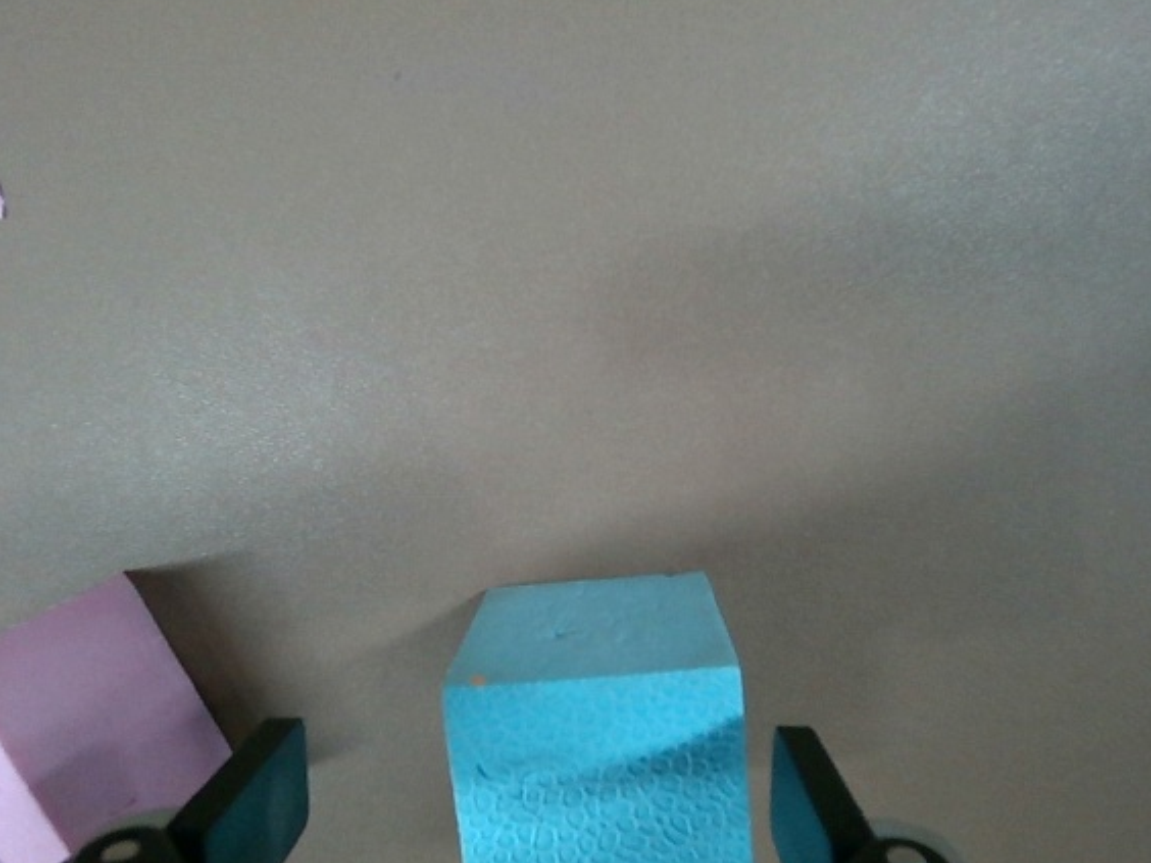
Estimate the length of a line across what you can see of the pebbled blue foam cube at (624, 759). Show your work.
Real span ≈ 5.8 cm
Opposite edges: (452, 771), (743, 752)
Apparent span = √((743 - 452)² + (771 - 752)²) = 292 px
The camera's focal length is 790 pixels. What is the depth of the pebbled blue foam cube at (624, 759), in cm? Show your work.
Distance = focal length × real span / apparent span = 790 × 5.8 / 292 = 15.7 cm
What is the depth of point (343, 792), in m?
0.228
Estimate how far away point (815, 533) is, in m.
0.209
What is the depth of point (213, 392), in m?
0.210
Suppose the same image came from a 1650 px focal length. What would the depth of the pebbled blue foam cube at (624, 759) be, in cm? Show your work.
Distance = focal length × real span / apparent span = 1650 × 5.8 / 292 = 32.8 cm
